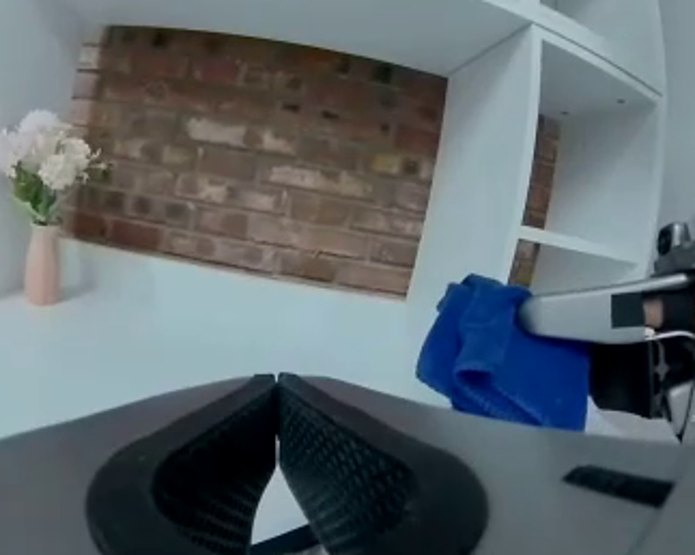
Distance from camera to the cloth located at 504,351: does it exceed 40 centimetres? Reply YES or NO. NO.
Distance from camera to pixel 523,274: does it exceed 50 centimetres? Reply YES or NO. YES.
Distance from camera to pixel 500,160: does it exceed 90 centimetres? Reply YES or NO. NO.
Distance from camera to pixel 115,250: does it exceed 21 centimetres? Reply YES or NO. YES.
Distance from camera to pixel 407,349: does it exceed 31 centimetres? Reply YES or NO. YES.
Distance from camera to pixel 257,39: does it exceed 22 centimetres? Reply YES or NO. YES.
